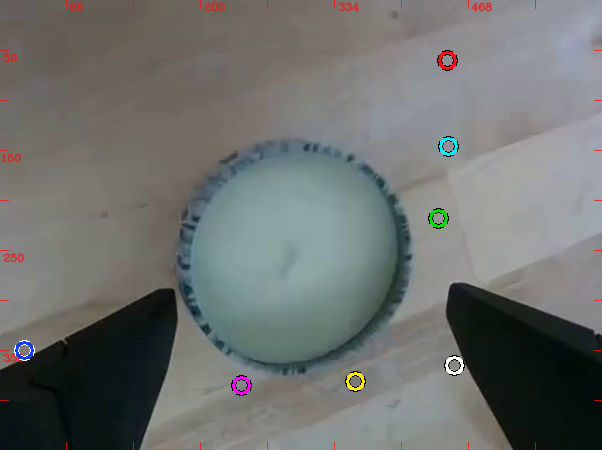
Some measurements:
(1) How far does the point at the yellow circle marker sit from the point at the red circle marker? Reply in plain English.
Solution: In the real scene, the point at the red circle marker and the point at the yellow circle marker are separated by 4.5 inches, point to point.
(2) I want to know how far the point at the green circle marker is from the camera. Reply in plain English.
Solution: The distance from the camera to the point at the green circle marker is 5.8 inches.
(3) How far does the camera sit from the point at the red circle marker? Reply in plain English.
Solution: The point at the red circle marker appears at a camera distance of 5.6 inches.
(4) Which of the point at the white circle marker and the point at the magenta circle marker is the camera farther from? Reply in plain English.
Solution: Of the point at the white circle marker and the point at the magenta circle marker, the more remote from the camera is the point at the white circle marker.
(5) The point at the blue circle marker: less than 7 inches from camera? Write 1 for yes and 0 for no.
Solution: 1
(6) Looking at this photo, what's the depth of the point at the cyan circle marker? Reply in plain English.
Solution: The camera's distance to the point at the cyan circle marker comes out to 5.7 inches.
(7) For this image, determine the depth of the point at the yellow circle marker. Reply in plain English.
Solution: Seen from the camera, the point at the yellow circle marker lies at a depth of 5.7 inches.
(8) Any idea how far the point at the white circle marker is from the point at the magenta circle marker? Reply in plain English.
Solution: The point at the magenta circle marker lies at a distance from the point at the white circle marker of about 3.2 inches.
